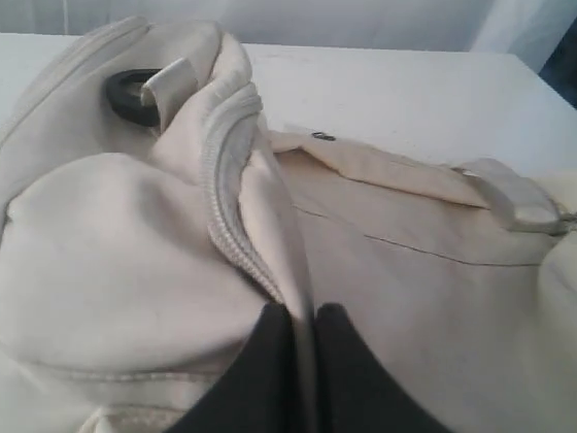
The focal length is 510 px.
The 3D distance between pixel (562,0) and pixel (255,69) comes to 60.6 centimetres.
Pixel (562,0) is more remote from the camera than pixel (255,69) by 24.0 centimetres.
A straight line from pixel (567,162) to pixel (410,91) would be 22.2 centimetres long.
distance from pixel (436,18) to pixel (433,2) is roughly 3.0 centimetres
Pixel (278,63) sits 67.6 centimetres from the camera.
